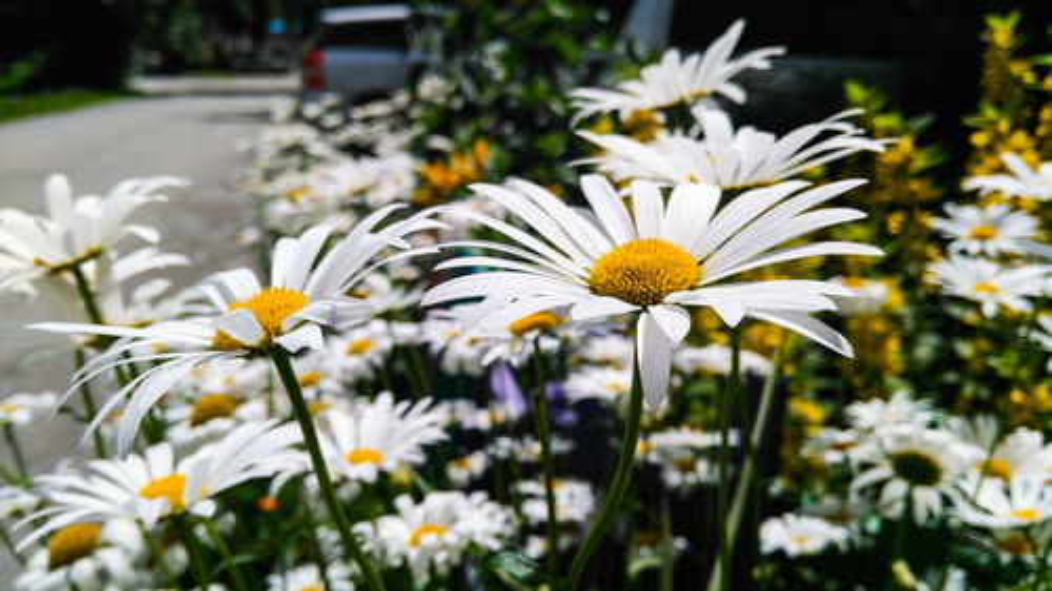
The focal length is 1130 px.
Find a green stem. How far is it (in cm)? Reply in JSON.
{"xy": [322, 467], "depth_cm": 20.5}
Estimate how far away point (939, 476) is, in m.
0.325
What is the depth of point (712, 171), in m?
0.264
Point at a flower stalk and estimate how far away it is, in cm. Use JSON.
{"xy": [615, 482], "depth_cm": 20.0}
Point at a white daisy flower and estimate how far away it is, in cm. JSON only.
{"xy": [655, 263], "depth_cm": 22.2}
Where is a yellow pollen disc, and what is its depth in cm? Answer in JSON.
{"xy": [644, 272], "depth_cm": 21.9}
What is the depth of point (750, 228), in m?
0.229
